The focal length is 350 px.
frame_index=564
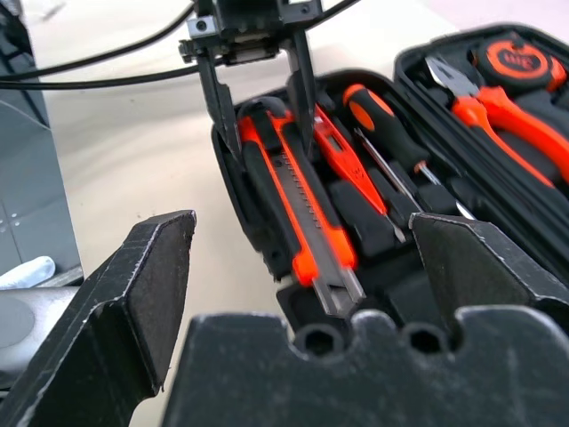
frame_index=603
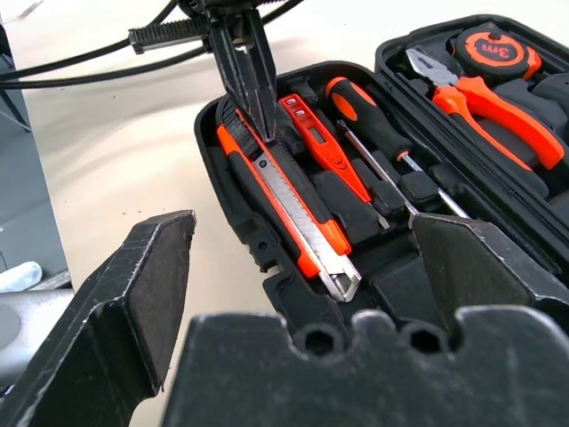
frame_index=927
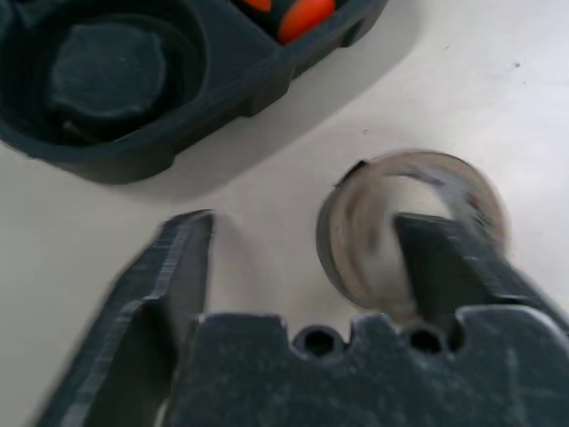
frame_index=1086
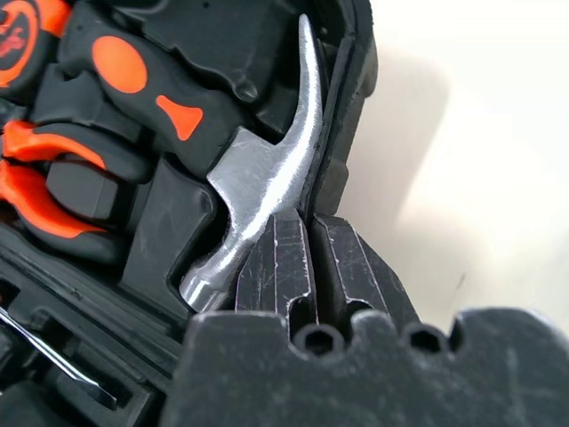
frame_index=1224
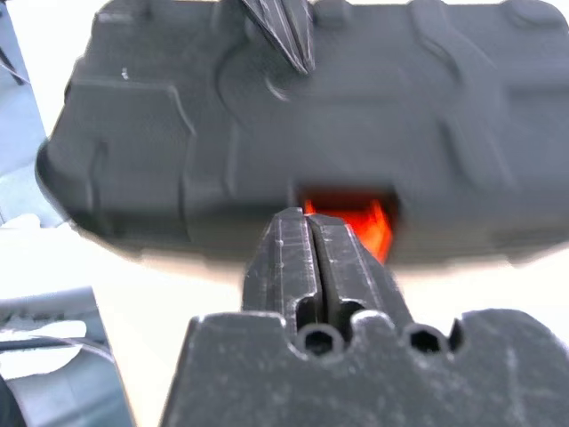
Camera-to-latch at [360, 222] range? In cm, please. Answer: 12.0
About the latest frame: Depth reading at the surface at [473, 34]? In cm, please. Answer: 14.8
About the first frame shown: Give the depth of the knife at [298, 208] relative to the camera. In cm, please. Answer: 18.9
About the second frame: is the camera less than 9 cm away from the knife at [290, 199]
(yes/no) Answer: no
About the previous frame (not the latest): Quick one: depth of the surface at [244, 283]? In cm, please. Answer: 7.1
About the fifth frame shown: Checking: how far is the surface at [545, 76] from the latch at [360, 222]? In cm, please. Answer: 9.6
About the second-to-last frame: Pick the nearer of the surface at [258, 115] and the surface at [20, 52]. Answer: surface at [258, 115]
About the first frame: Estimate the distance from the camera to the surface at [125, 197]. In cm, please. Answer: 23.6
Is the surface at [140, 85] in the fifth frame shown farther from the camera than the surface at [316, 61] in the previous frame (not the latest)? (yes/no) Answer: yes
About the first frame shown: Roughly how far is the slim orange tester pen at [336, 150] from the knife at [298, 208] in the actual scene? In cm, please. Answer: 5.8
